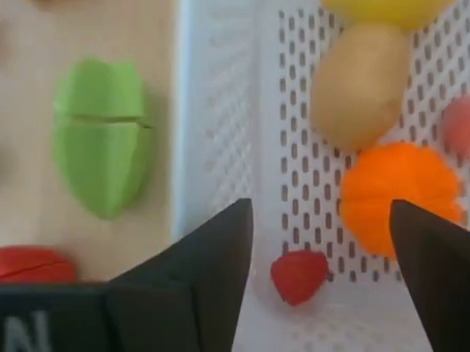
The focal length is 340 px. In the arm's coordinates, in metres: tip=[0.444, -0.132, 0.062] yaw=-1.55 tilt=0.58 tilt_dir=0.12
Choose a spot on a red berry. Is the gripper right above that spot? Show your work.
Red berry: at (299, 270)
Where the gripper would land: (311, 227)
Offset right in the picture ~ -0.006 m
Offset up in the picture ~ -0.021 m
Picture right, in the arm's axes = (cos(yaw), sin(yaw)) = (cos(-1.55), sin(-1.55)) = (0.021, -1.000)
Picture up, in the arm's axes = (-sin(yaw), cos(yaw)) = (1.000, 0.021)
Move = offset right * picture right + offset up * picture up = -0.006 * (0.021, -1.000) + (-0.021) * (1.000, 0.021) = (-0.021, 0.006) m
Target = tip + move = (0.444, -0.132) + (-0.021, 0.006) = (0.423, -0.126) m
Distance to move = sqrt((-0.021)**2 + 0.006**2) = 0.022 m
Lined up (within 0.02 m)? 0.022 >= 0.02, so no
